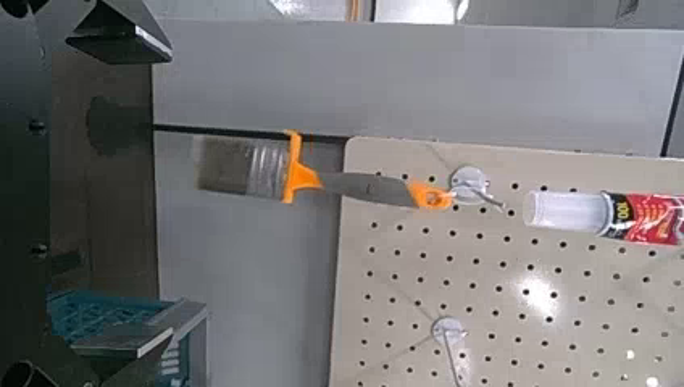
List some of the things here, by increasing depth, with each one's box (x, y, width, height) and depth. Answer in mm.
red black glue tube: [524, 192, 160, 53], 260 mm
orange gray paintbrush: [197, 131, 255, 79], 310 mm
metal pegboard hook: [450, 166, 57, 47], 372 mm
beige pegboard: [331, 137, 353, 250], 385 mm
metal pegboard hook: [432, 316, 36, 71], 400 mm

